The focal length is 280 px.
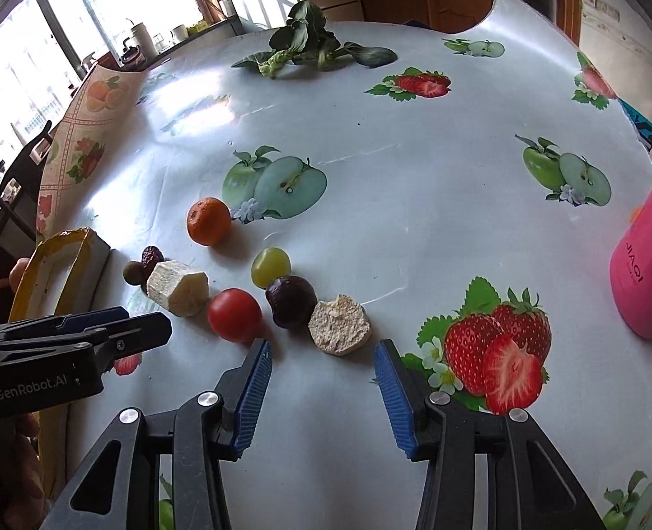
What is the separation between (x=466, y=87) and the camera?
0.222 meters

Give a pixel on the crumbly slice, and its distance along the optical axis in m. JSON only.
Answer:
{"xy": [340, 329], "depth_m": 0.129}

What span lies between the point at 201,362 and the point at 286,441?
73 millimetres

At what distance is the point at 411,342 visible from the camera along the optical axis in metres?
0.130

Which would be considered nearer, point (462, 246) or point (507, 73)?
point (462, 246)

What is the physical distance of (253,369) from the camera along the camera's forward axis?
93 millimetres

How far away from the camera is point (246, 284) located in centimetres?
17.6

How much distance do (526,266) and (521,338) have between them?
0.044 metres

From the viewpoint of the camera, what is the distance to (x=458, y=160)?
0.595 ft

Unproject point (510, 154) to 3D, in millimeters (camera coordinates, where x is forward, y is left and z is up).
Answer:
(173, -147, 89)

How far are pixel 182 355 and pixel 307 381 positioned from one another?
0.089m

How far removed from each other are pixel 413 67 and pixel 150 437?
377mm

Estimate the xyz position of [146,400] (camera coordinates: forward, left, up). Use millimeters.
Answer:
(145, 123, -92)

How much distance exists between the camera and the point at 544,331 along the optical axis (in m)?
0.109

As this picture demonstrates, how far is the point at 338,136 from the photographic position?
220 mm

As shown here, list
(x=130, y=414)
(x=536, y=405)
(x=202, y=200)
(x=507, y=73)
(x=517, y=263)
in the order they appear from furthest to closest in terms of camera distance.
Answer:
1. (x=507, y=73)
2. (x=202, y=200)
3. (x=517, y=263)
4. (x=536, y=405)
5. (x=130, y=414)

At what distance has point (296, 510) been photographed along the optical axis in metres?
0.094

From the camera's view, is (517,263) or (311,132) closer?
(517,263)
